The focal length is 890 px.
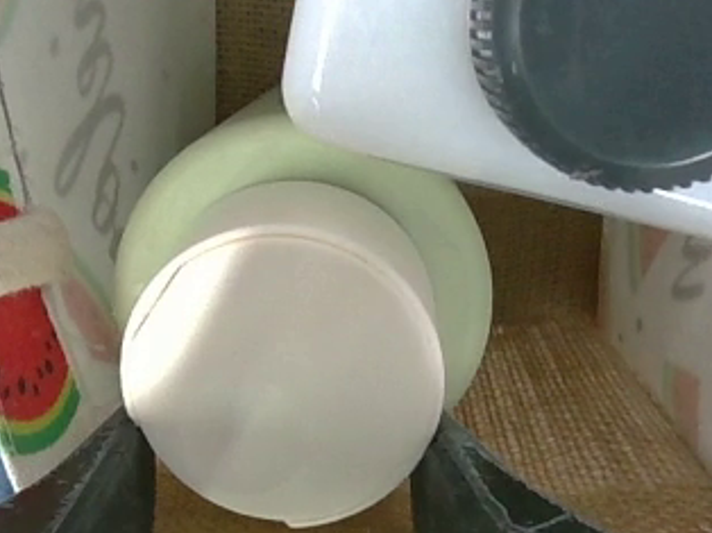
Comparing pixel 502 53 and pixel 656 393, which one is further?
pixel 656 393

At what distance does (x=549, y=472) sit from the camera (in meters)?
0.17

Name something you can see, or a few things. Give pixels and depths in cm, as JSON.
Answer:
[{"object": "pale yellow-green bottle", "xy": [441, 257], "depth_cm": 15.2}, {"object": "white bottle", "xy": [397, 39], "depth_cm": 10.8}]

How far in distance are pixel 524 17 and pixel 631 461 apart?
4.44 inches

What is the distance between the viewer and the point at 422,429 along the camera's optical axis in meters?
0.13

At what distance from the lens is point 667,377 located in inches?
7.94

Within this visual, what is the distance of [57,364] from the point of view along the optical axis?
0.15 metres

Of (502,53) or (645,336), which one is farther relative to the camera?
(645,336)

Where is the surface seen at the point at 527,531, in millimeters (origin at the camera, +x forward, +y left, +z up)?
(93, -18, -28)

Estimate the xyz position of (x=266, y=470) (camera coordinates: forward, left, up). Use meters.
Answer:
(0.128, 0.013, -0.030)

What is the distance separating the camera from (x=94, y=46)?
180mm

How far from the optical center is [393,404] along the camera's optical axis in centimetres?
12.6

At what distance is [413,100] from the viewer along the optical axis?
0.361ft

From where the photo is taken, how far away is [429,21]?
0.349 ft

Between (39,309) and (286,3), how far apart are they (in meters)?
0.14

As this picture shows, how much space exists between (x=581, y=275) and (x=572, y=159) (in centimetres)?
18.4

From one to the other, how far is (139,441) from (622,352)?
0.495 feet

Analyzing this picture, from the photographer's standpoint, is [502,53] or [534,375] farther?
[534,375]
